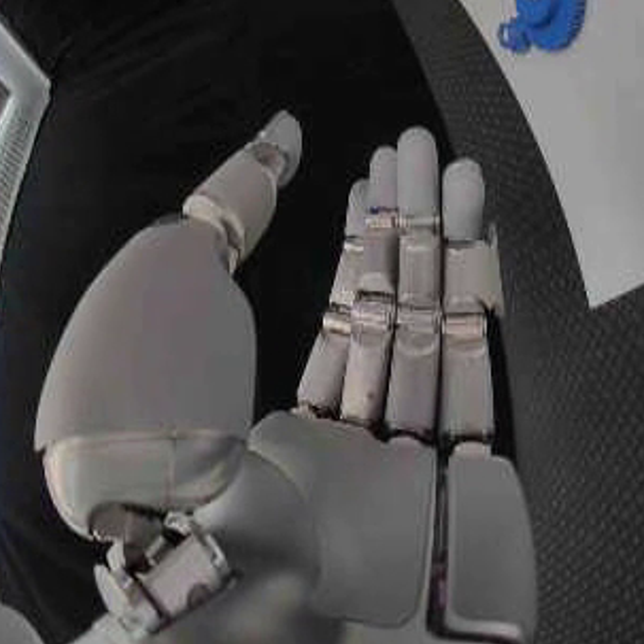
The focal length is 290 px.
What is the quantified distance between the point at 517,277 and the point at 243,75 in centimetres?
94.6

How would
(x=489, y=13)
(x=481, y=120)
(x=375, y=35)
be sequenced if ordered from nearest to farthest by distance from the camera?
(x=489, y=13) < (x=481, y=120) < (x=375, y=35)

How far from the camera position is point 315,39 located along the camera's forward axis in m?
0.760

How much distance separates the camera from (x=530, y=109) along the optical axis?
166 mm

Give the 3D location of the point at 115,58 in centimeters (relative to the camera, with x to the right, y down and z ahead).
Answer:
(-102.1, -102.0, 93.4)

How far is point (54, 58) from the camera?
95.7 centimetres

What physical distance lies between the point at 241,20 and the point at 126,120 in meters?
0.581

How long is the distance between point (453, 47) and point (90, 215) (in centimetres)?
123.3

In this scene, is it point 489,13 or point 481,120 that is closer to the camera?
point 489,13

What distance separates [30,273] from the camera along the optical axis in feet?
3.010

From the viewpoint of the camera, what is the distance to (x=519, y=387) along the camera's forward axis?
0.270 meters

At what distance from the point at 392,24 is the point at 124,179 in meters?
1.058

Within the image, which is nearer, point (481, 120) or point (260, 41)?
point (481, 120)

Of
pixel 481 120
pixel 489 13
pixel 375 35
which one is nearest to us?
pixel 489 13

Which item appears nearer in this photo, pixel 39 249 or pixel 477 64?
pixel 477 64

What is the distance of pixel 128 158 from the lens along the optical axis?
2.793 feet

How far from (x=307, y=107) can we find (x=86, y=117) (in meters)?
1.147

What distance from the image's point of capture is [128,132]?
0.866 metres

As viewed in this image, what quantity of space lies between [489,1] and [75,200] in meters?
1.417

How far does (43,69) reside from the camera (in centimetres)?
97.2

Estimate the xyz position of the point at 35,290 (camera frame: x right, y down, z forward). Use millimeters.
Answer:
(-1291, -44, 901)

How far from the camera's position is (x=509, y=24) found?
0.132 meters

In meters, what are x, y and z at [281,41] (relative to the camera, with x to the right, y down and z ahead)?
(-0.120, -0.759, 0.780)
